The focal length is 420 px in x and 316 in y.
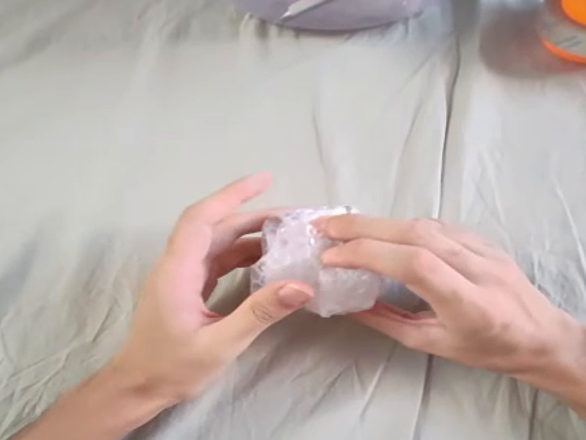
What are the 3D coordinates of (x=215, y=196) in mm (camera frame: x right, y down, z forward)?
(-36, -13, 206)

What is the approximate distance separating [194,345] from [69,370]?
12.7cm

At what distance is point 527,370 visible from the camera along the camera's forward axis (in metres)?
0.200

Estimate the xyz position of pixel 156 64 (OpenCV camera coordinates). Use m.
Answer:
(-0.109, -0.159, 0.380)

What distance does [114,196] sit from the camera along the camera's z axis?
31.2cm

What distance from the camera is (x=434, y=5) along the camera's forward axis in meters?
0.400

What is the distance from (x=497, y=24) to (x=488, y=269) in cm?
31.0

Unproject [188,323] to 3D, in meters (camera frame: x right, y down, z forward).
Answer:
(-0.048, 0.063, 0.187)

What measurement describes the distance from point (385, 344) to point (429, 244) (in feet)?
0.376

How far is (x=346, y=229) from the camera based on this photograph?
190mm

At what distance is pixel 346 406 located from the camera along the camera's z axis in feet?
0.755

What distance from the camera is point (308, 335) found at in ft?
0.836

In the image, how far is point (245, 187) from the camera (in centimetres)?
21.1

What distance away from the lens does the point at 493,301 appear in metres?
0.171

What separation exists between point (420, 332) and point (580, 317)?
126 mm

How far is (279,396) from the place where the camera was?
236mm
